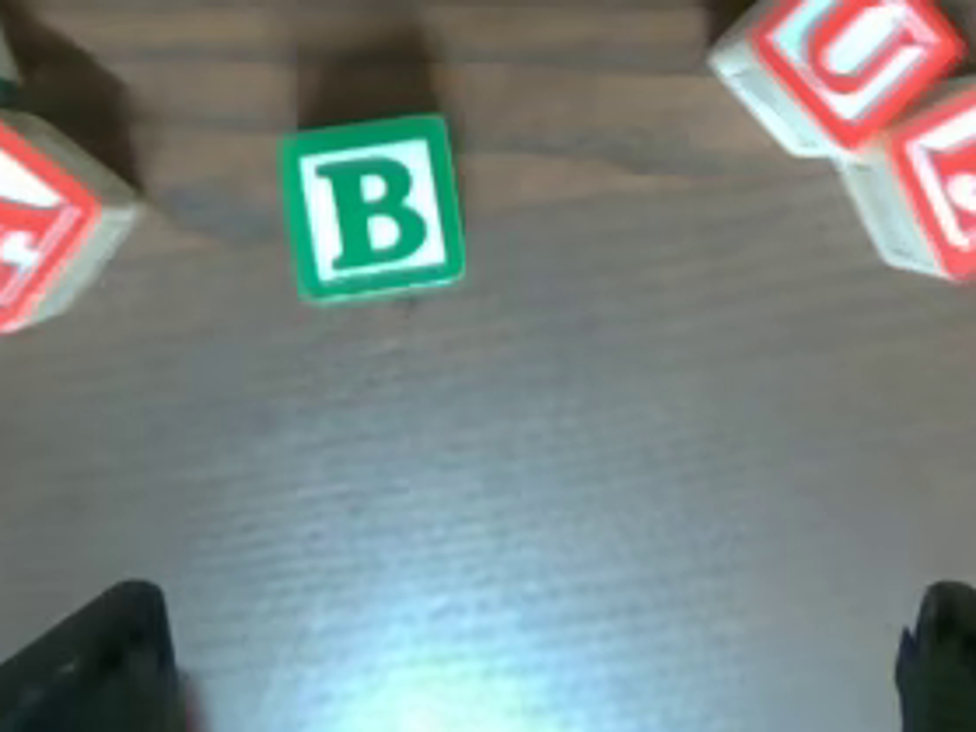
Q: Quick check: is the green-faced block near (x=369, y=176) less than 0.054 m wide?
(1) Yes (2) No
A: (1) Yes
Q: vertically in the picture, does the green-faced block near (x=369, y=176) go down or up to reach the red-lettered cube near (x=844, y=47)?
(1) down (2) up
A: (2) up
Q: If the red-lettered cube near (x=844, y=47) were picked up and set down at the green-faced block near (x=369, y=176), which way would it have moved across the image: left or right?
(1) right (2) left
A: (2) left
